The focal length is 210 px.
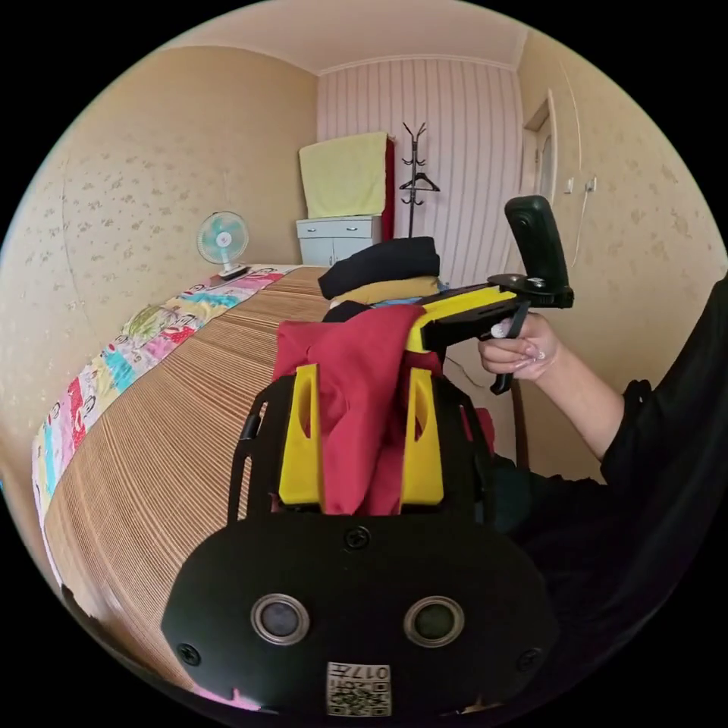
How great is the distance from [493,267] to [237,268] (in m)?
2.66

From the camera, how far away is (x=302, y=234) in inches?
85.18

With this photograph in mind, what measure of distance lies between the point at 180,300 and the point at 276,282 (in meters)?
0.82

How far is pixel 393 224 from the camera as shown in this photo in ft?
6.85

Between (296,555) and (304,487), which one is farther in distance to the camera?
(304,487)

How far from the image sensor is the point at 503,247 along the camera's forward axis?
1900 millimetres

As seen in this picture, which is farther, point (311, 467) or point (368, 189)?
point (368, 189)

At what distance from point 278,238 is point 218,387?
2.19 m

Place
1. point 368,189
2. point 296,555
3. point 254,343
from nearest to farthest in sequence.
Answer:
1. point 296,555
2. point 254,343
3. point 368,189

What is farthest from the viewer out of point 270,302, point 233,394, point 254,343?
point 270,302

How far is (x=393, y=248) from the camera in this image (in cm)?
61.3

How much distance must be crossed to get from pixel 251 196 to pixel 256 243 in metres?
0.49

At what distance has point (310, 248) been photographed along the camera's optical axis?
224.9 cm

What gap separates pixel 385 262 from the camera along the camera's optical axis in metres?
0.62

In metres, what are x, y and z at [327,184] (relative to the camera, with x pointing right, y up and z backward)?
(-0.451, 2.096, -1.844)

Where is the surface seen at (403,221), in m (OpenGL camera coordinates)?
(0.405, 1.695, -2.072)

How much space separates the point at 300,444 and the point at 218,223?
1776 mm

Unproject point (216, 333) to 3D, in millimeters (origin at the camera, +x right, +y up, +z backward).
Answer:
(-610, 154, -735)

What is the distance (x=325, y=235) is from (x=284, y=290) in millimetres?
1558

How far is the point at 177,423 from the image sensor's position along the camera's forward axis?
408mm

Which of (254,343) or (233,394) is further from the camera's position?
(254,343)

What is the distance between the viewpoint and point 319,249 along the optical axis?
7.287 feet

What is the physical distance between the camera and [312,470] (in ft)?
0.23
